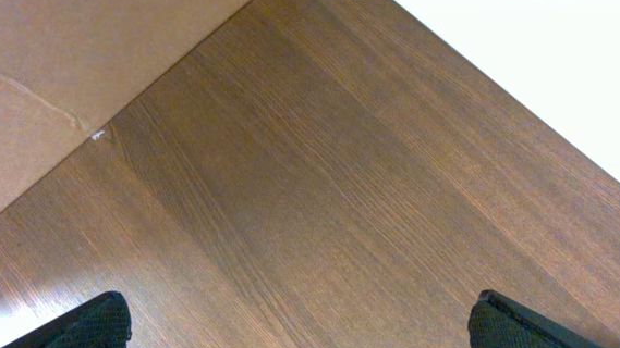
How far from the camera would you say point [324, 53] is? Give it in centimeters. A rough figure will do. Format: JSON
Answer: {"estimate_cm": 49}
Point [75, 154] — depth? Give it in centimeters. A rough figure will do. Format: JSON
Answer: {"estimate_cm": 47}
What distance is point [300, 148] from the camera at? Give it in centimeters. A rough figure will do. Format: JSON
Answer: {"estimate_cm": 46}
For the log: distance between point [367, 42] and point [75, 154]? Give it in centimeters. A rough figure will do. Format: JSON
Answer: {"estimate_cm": 42}
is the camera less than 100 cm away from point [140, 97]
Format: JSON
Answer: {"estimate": true}
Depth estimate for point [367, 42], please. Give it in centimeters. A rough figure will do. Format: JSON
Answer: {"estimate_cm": 49}
